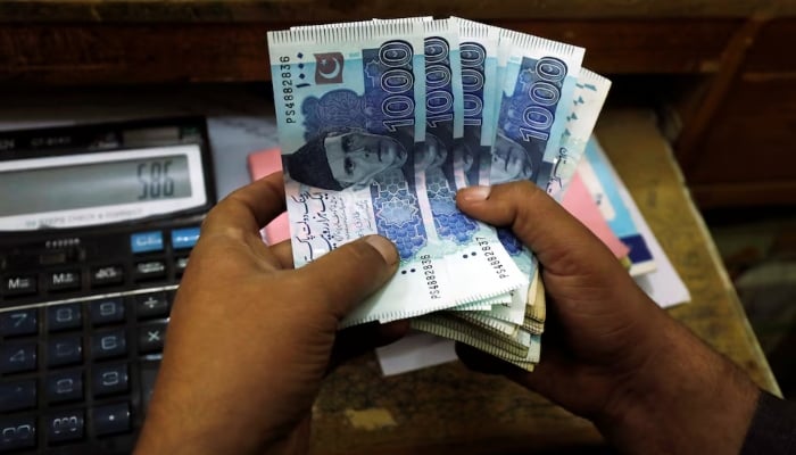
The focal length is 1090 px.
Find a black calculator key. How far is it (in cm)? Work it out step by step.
Location: (148, 380)
Opposite edges: (144, 411), (150, 362)
Size in the image = sqrt((150 - 144)^2 + (411 - 362)^2) = 49 px
Actual size: about 2.6 cm
Distance = focal length * actual size / size in the image = 1090 * 2.6 / 49 = 57.8 cm
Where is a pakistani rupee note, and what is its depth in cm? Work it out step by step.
Location: (362, 156)
Opposite edges: (323, 29), (409, 315)
Size in the image = sqrt((409 - 323)^2 + (315 - 29)^2) = 299 px
Actual size: about 15.0 cm
Distance = focal length * actual size / size in the image = 1090 * 15.0 / 299 = 54.7 cm
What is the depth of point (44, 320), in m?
0.580
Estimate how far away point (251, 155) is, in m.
0.685
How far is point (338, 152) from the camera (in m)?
0.551
